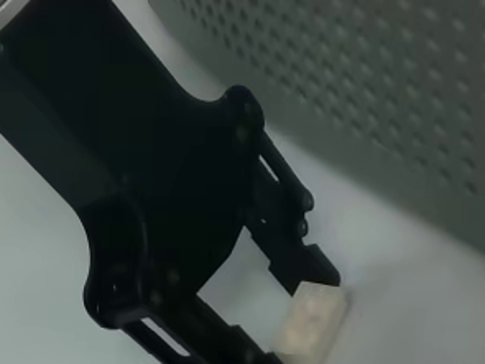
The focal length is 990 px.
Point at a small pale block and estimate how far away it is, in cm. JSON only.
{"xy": [311, 328], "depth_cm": 33.8}
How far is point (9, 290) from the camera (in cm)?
41.2
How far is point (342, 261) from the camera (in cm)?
36.4
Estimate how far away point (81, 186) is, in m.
0.268
